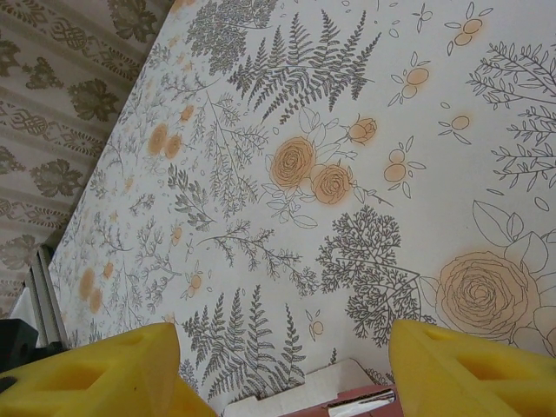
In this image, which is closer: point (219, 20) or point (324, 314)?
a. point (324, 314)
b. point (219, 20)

a

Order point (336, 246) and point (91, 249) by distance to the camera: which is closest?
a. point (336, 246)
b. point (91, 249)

a

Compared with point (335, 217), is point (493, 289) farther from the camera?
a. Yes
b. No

b

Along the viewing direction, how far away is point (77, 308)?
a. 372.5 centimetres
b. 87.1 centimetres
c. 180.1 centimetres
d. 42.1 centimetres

d

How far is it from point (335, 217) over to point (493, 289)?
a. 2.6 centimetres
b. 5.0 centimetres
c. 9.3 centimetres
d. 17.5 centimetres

c

